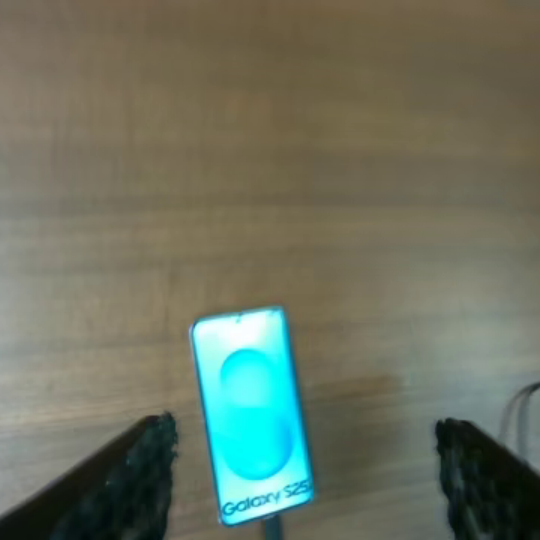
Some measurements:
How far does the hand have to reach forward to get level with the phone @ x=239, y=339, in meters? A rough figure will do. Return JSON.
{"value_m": 0.22}

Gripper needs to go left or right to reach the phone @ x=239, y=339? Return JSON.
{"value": "left"}

